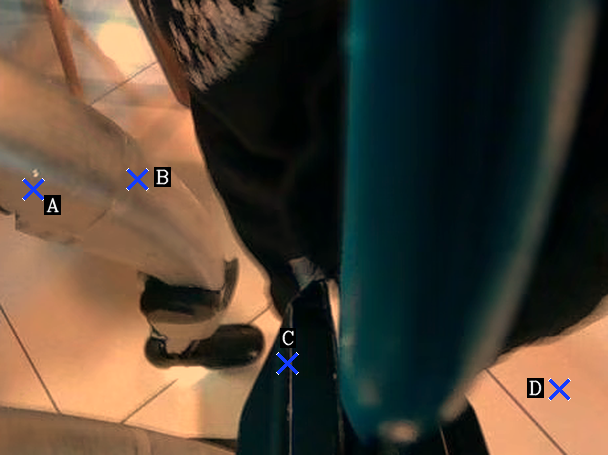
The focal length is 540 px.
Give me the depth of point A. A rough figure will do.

0.35 metres

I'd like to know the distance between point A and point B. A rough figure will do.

0.07 metres

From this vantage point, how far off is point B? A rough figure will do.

0.40 metres

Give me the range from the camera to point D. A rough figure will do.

0.70 metres

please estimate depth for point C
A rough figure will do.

0.07 metres

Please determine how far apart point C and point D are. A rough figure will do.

0.73 metres

